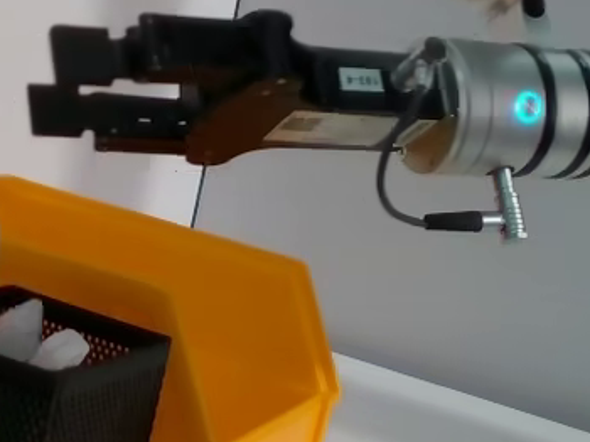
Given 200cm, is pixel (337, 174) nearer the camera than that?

yes

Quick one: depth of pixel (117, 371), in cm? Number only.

35.0

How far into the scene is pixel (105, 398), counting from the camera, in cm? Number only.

34.8

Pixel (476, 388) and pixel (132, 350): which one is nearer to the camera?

pixel (132, 350)

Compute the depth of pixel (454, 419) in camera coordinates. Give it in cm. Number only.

73.1

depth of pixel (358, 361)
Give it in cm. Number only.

82.9

